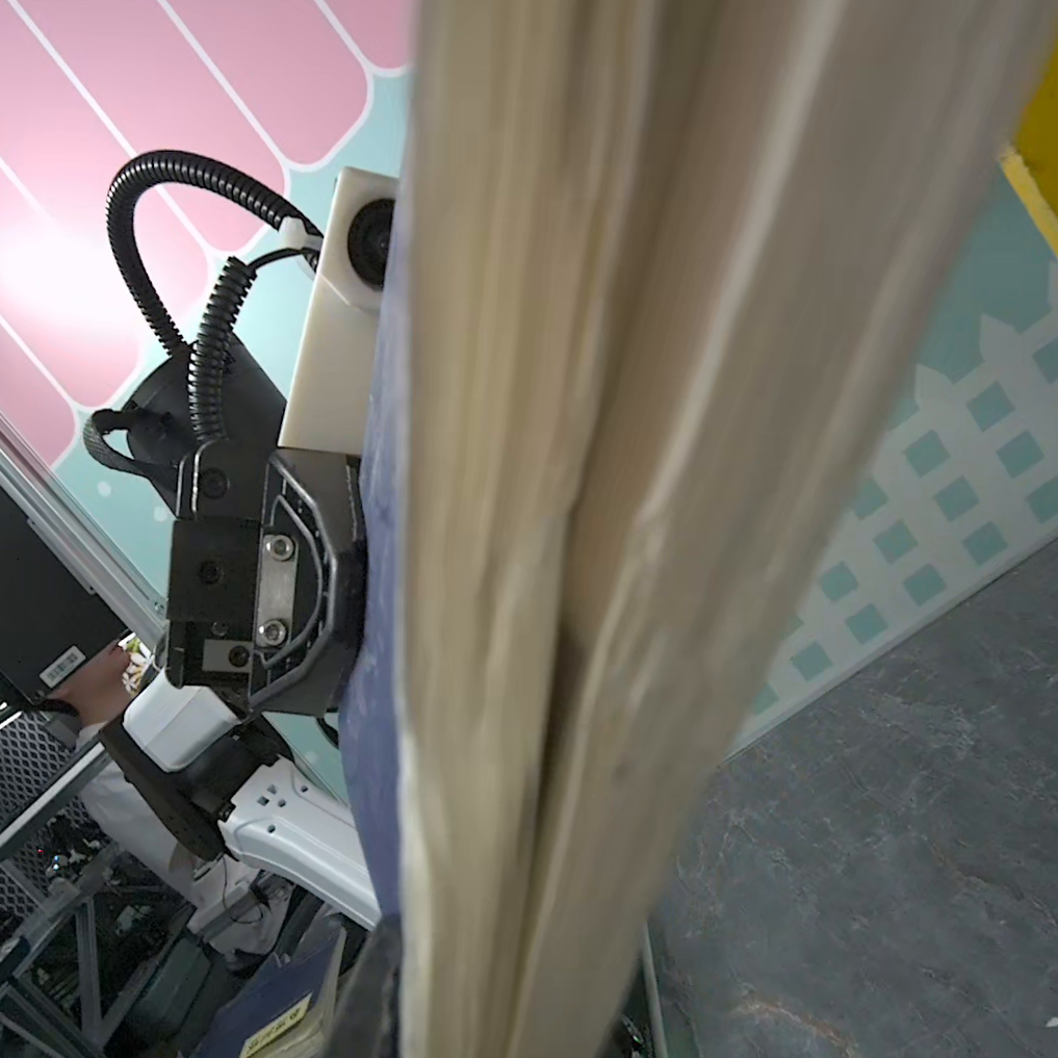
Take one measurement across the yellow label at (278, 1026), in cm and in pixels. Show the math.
Real size ≈ 9.4 cm
Edges: (239, 1056), (309, 1003)
Size in the image = √((309 − 239)² + (1056 − 1003)²) = 88 px
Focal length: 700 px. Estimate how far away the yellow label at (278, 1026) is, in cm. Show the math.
Distance from the camera = focal length × real size ÷ size in the image = 700 × 9.4 ÷ 88 = 74.8 cm
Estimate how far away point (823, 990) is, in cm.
40.7
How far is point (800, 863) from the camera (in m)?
0.489
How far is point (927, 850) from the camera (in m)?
0.429
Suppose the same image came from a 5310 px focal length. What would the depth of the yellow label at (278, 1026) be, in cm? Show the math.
Distance from the camera = focal length × real size ÷ size in the image = 5310 × 9.4 ÷ 88 = 567.2 cm
